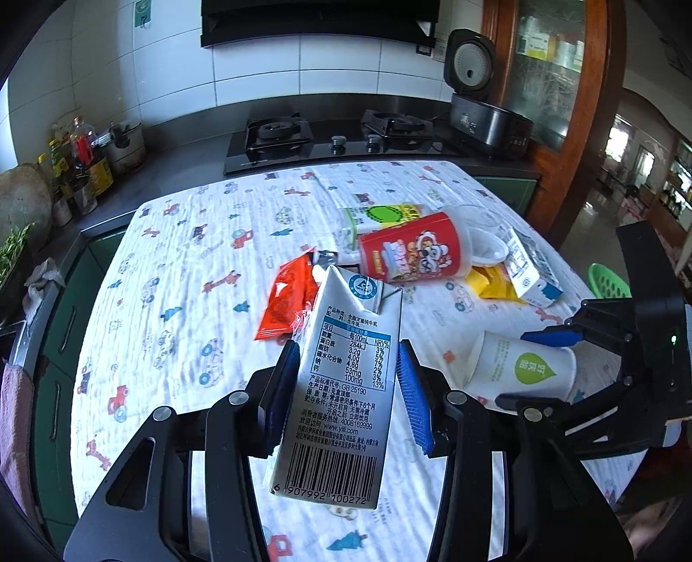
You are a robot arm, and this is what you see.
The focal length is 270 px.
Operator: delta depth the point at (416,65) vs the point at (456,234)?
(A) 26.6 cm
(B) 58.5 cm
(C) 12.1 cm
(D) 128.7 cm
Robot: B
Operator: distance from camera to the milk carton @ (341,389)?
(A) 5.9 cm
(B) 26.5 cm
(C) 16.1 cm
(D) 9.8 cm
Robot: D
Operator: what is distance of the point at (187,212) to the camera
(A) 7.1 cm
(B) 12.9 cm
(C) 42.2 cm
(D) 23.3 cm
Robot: C
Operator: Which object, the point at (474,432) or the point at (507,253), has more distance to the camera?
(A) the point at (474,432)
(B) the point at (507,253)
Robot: B
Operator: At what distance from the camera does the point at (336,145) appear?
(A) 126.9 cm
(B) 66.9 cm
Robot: B
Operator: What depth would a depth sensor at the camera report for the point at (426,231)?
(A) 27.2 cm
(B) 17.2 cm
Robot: A
